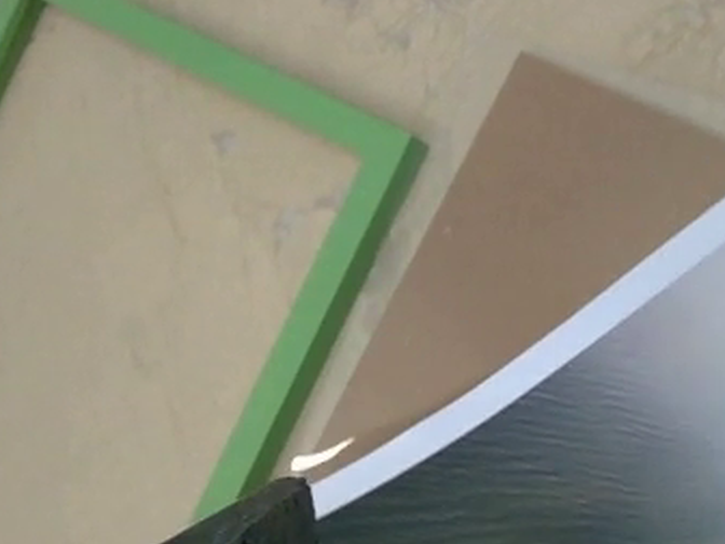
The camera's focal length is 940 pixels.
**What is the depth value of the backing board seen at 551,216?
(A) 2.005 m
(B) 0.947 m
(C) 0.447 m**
(C)

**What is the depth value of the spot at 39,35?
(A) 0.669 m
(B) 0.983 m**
(A)

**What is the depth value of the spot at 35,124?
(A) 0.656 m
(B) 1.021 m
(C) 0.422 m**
(A)

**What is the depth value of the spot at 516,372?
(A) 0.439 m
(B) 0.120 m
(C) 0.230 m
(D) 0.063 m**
(A)

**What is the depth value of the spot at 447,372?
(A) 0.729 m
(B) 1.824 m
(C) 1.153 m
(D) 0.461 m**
(D)

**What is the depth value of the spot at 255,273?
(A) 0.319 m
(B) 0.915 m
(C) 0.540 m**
(C)

